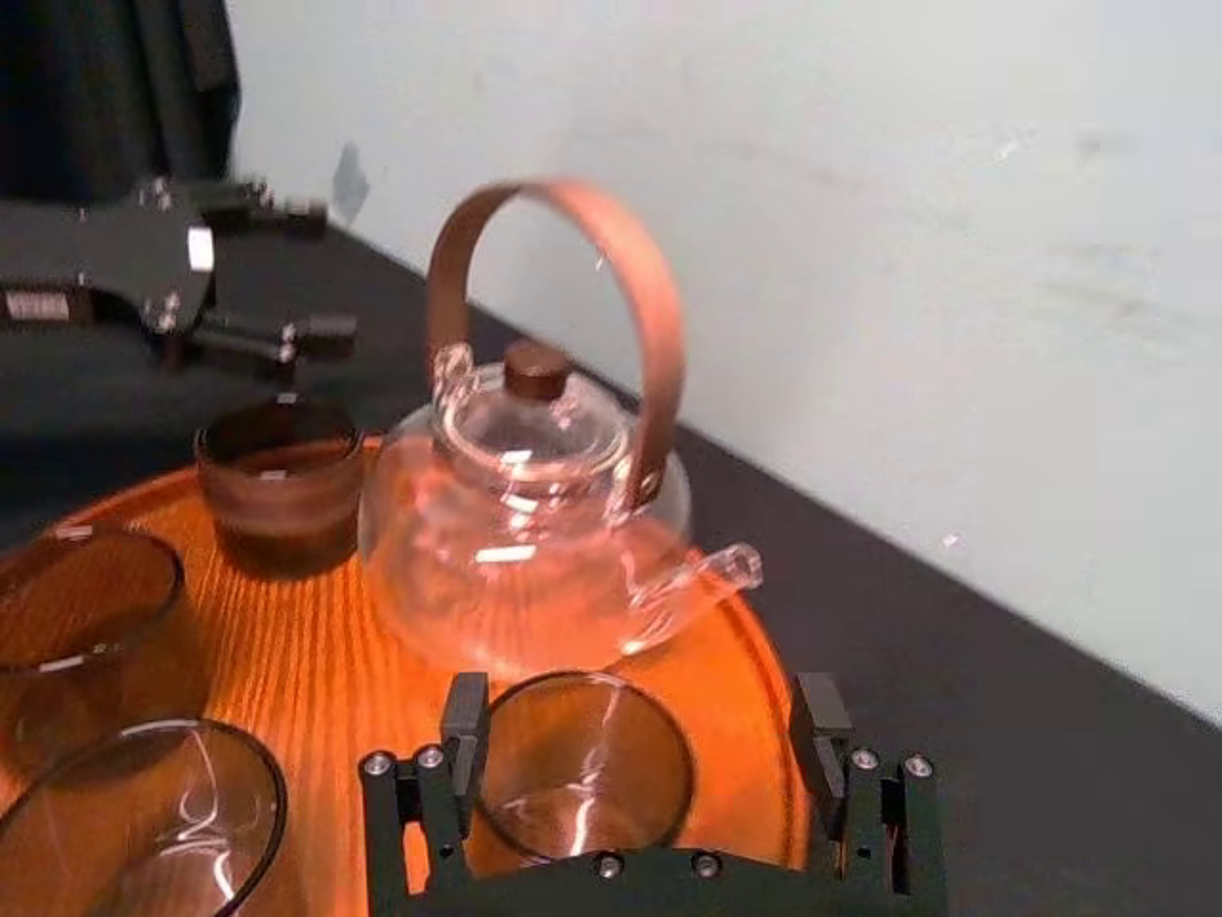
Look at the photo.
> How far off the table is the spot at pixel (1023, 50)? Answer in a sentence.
Measured up from the table, the spot at pixel (1023, 50) is at 0.249 metres.
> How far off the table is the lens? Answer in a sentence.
The camera is 0.249 metres above the table.
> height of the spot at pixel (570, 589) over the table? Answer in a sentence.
Relative to the table, the height of the spot at pixel (570, 589) is 0.058 metres.
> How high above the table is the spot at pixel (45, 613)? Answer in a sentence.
Relative to the table, the height of the spot at pixel (45, 613) is 0.035 metres.
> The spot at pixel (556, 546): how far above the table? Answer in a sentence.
Relative to the table, the height of the spot at pixel (556, 546) is 0.072 metres.
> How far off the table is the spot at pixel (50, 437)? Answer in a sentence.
Relative to the table, the height of the spot at pixel (50, 437) is 0.000 metres.
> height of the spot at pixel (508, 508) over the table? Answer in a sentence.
Relative to the table, the height of the spot at pixel (508, 508) is 0.081 metres.
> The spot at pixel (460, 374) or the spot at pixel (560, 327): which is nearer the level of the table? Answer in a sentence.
Of the spot at pixel (460, 374) and the spot at pixel (560, 327), the spot at pixel (560, 327) is lower.
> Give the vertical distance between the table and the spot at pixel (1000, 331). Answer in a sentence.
Measured up from the table, the spot at pixel (1000, 331) is at 0.131 metres.
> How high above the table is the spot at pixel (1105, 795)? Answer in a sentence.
The spot at pixel (1105, 795) is 0.000 metres above the table.
